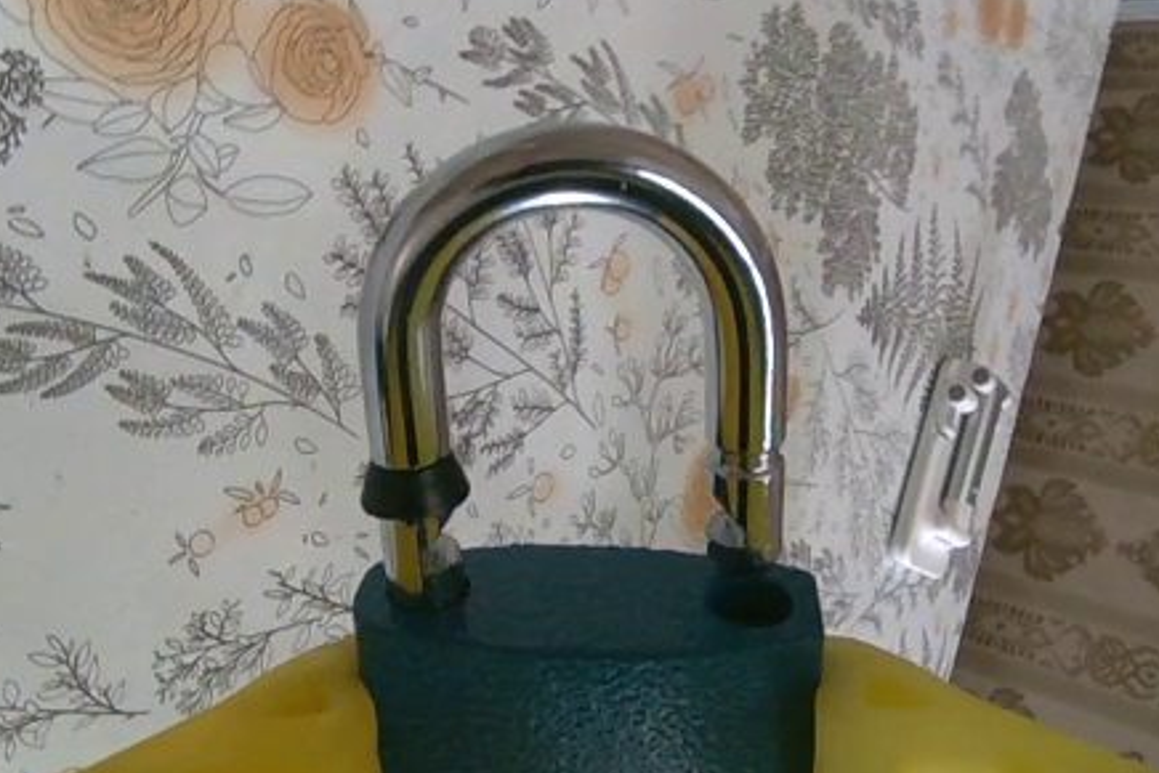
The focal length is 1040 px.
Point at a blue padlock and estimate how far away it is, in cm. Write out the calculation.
Position in the image: (591, 753)
Edge pixels: (386, 544), (777, 544)
Size in the image = 777 − 386 = 391 px
Physical size ≈ 3.1 cm
Distance = focal length × physical size ÷ size in the image = 1040 × 3.1 ÷ 391 = 8.2 cm
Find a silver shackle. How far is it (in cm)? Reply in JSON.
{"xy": [572, 195], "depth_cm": 7.2}
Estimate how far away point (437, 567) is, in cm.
8.3
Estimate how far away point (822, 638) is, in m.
0.081
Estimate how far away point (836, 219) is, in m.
0.422
